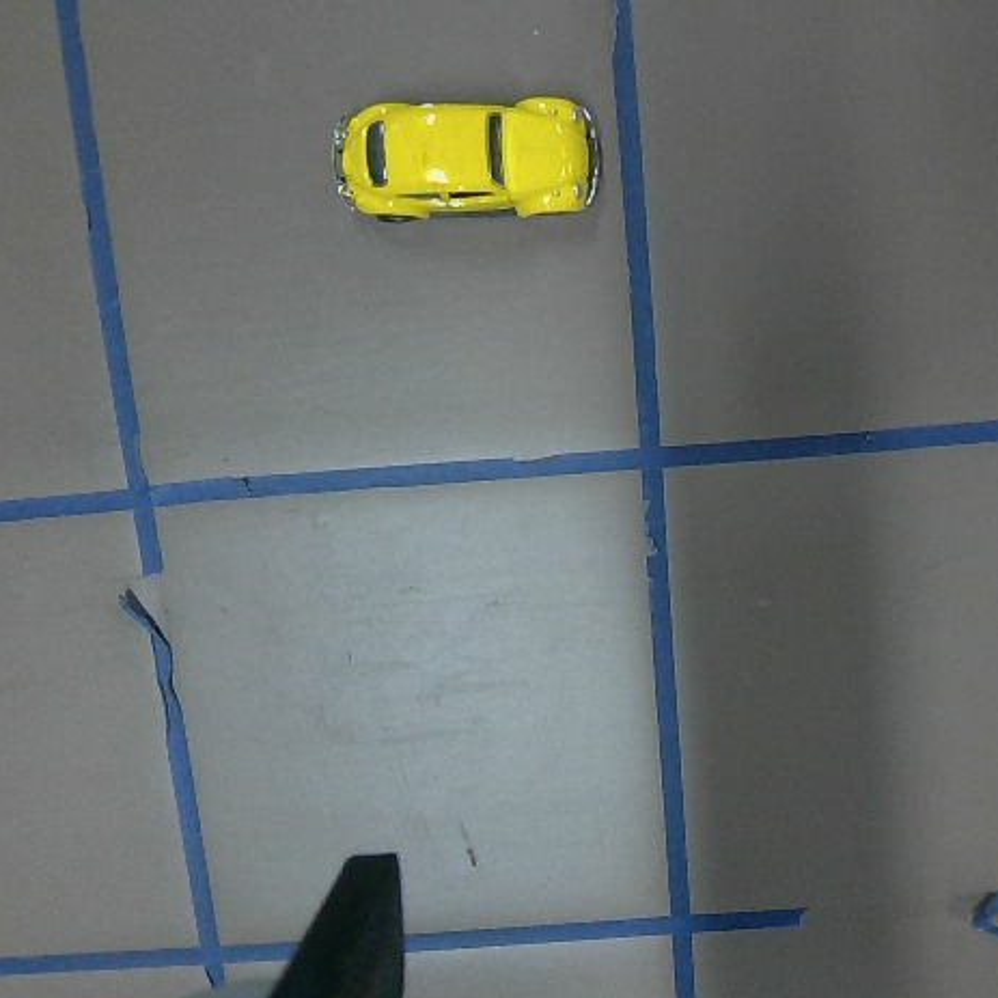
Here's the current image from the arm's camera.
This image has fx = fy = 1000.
lateral offset of the yellow beetle car from the gripper fingers?
a) right: 2.2 in
b) left: 2.2 in
Answer: b) left: 2.2 in
How far is the yellow beetle car beyond where the jaws currently end, along the gripper axis?
a) 6.4 in
b) 11.1 in
Answer: b) 11.1 in
